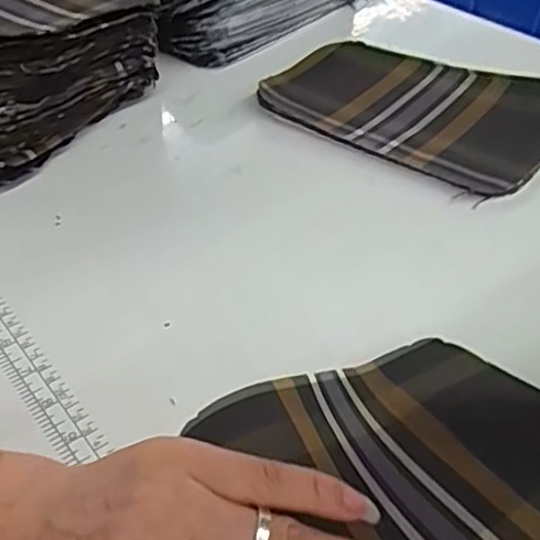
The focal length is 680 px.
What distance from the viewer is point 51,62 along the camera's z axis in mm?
442

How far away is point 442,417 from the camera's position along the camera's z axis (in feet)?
1.071

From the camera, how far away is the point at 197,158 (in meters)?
0.487

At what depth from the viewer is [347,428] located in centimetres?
30.0

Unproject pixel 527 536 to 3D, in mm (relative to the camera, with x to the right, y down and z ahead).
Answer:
(101, 107, 287)

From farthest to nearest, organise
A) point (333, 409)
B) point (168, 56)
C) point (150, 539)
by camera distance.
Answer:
point (168, 56)
point (333, 409)
point (150, 539)

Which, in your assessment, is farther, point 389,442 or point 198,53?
point 198,53

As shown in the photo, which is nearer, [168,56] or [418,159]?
[418,159]

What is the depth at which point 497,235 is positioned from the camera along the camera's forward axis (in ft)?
1.440

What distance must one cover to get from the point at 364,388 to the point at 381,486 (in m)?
0.053

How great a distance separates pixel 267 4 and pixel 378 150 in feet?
0.635

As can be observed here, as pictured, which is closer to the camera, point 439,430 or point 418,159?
point 439,430

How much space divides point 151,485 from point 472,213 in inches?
12.39

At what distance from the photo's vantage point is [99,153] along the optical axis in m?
0.491

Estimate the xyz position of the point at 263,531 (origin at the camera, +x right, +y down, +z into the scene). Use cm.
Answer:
(-0.2, 8.0, 20.6)

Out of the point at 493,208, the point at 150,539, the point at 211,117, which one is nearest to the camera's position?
the point at 150,539

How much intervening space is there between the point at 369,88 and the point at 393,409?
306mm

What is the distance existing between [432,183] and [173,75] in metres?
0.239

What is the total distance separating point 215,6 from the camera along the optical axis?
1.850ft

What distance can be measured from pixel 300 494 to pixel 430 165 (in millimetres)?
313

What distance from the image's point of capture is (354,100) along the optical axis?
538 millimetres

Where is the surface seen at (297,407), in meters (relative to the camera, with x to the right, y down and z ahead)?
(0.010, 0.056, 0.280)

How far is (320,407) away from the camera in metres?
0.296
